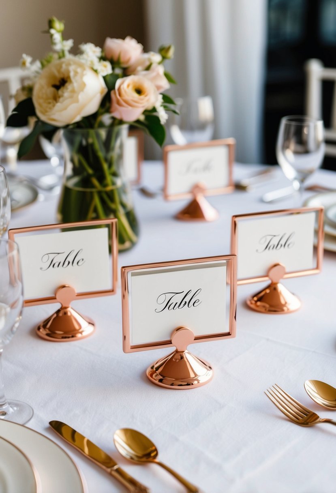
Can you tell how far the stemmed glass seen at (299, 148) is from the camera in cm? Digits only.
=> 130.0
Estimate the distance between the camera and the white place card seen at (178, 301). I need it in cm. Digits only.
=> 98.4
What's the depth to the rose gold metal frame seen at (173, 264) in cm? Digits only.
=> 96.4
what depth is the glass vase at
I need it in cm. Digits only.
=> 123.8
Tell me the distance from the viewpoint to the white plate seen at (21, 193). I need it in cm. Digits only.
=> 145.8
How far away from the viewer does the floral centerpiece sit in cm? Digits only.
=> 120.3
